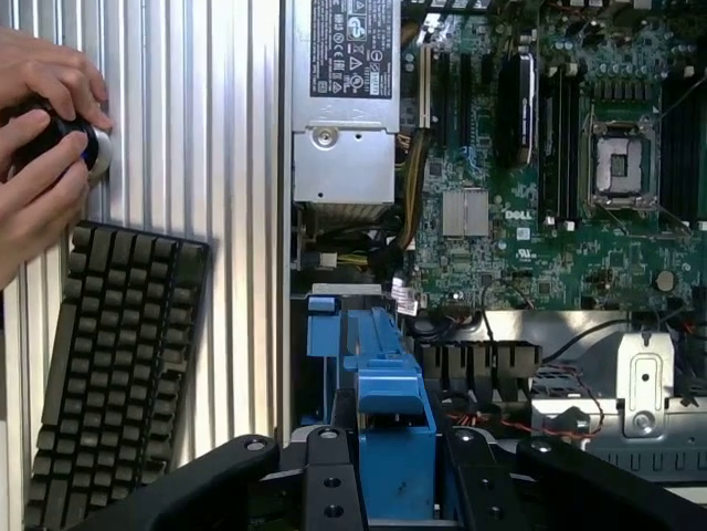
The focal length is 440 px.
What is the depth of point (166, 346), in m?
0.408
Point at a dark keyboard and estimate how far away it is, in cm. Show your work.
Pixel: (128, 318)
Endpoints: (50, 373), (179, 396)
Size in pixels = √((179 − 50)² + (396 − 373)²) = 131 px
Physical size ≈ 12.0 cm
Distance = focal length × physical size / size in pixels = 440 × 12.0 / 131 = 40.3 cm
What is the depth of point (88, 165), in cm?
40.4
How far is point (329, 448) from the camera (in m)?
0.101
